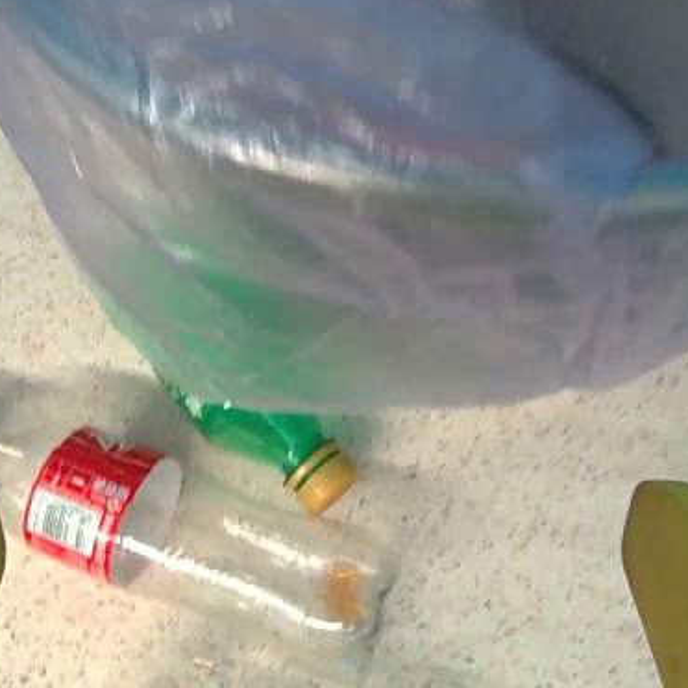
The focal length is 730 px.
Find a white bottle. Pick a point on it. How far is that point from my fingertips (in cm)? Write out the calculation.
Where the fingertips would meet: at (311, 520), depth ~ 9.3 cm
White bottle: at (115, 511), depth ~ 30.9 cm
Ahead = object depth - fingertip depth = 30.9 - 9.3 = 21.6 cm
Right of the fingertips ~ -8.0 cm
Down from the fingertips ~ 7.7 cm
Distance = sqrt(ahead**2 + right**2 + down**2) = sqrt(21.6**2 + (-8.0)**2 + 7.7**2) = 24.3 cm
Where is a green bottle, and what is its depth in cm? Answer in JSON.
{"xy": [287, 442], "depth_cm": 33.0}
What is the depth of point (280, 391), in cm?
16.2
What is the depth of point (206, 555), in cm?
33.0
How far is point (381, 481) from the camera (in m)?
0.356
